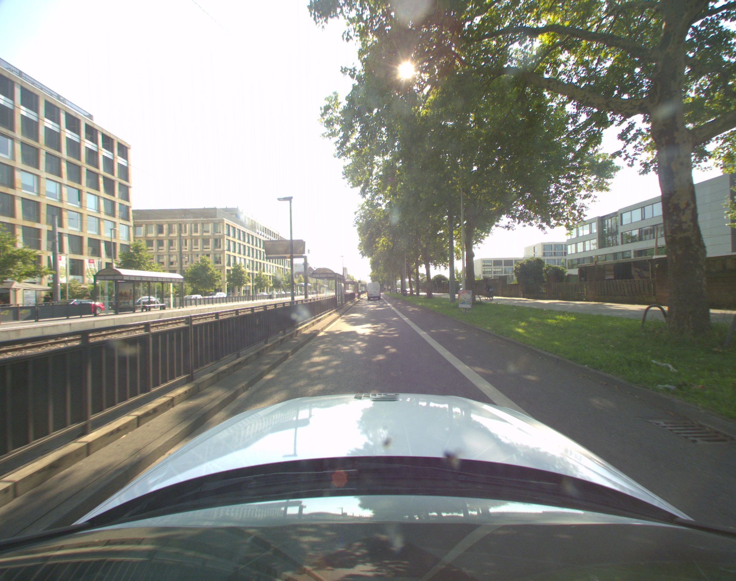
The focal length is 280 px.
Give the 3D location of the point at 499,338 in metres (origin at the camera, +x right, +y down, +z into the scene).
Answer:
(3.55, 1.37, 7.72)

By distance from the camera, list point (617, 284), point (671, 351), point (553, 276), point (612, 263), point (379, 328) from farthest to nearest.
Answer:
point (553, 276)
point (612, 263)
point (617, 284)
point (379, 328)
point (671, 351)

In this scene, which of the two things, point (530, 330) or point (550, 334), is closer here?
point (550, 334)

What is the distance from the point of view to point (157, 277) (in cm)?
2040

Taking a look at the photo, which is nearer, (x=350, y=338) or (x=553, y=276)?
(x=350, y=338)

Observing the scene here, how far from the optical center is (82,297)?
34.1m

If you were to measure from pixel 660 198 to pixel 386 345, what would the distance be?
730 centimetres

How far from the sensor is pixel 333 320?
14.0 meters

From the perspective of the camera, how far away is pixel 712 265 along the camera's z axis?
1275 cm

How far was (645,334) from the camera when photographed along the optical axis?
21.3 feet

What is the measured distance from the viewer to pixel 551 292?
78.7 feet

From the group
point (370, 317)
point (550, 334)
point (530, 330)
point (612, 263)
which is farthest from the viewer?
point (612, 263)

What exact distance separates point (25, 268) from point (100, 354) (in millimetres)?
29953

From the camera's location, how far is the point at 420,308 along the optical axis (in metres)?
20.0

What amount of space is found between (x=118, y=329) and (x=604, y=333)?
770 inches

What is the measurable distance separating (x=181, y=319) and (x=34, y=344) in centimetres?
797

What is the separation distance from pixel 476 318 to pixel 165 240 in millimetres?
77778

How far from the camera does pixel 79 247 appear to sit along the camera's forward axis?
43918 millimetres

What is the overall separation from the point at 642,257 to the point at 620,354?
210 feet

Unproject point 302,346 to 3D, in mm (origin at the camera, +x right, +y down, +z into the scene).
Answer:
(-1987, 1591, 7748)

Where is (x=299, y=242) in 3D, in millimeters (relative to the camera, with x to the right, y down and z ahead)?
(-3107, -1957, 11650)

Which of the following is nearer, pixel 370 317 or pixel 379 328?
pixel 379 328

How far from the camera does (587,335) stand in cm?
718
